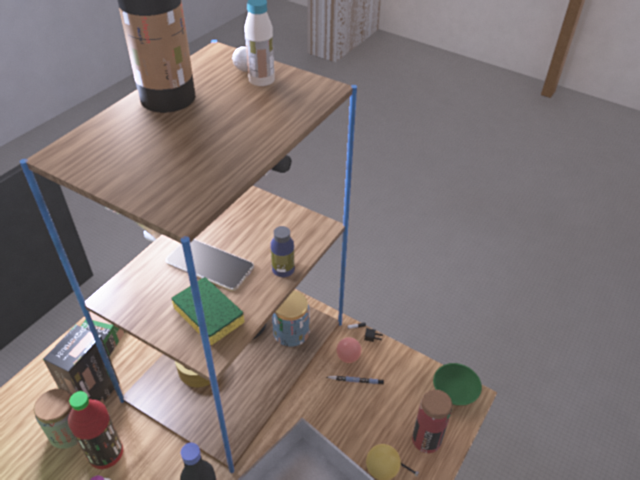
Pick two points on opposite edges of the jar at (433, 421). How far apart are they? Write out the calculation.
Real span ~ 5.5 cm
Opposite edges: (417, 416), (446, 426)
Span in pixels = sqrt((446 - 417)**2 + (426 - 416)**2) = 31 px
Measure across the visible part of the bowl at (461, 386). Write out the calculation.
Real span ~ 10.2 cm
Opposite edges: (439, 367), (476, 398)
Span in pixels = sqrt((476 - 439)**2 + (398 - 367)**2) = 48 px
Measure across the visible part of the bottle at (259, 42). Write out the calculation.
Real span ~ 4.1 cm
Opposite edges: (246, 43), (272, 42)
Span in pixels = sqrt((272 - 246)**2 + (43 - 42)**2) = 26 px
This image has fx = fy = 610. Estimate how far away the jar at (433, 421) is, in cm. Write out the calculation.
Depth = focal length * real span / span in pixels = 610 * 5.5 / 31 = 108.2 cm
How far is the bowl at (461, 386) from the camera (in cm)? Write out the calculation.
Depth = focal length * real span / span in pixels = 610 * 10.2 / 48 = 129.6 cm
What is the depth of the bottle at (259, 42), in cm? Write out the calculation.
Depth = focal length * real span / span in pixels = 610 * 4.1 / 26 = 96.2 cm
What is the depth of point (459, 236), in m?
2.889
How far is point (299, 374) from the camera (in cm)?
133.9
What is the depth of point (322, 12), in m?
3.878
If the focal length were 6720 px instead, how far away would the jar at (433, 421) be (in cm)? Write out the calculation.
Depth = focal length * real span / span in pixels = 6720 * 5.5 / 31 = 1192.3 cm
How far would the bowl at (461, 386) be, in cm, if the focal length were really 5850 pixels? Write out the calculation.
Depth = focal length * real span / span in pixels = 5850 * 10.2 / 48 = 1243.1 cm
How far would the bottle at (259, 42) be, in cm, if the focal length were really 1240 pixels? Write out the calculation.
Depth = focal length * real span / span in pixels = 1240 * 4.1 / 26 = 195.5 cm
